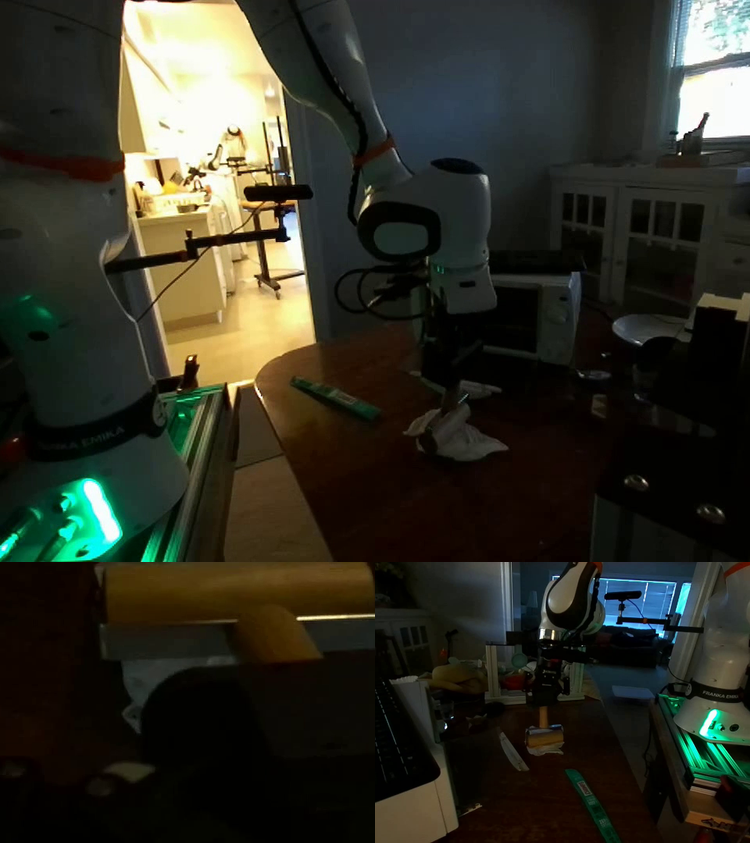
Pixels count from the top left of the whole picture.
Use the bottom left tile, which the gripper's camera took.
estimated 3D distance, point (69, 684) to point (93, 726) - 2.4cm
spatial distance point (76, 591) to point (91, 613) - 1.2cm
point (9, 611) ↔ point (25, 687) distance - 3.7cm
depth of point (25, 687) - 28.3cm
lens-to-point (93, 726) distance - 29.2cm
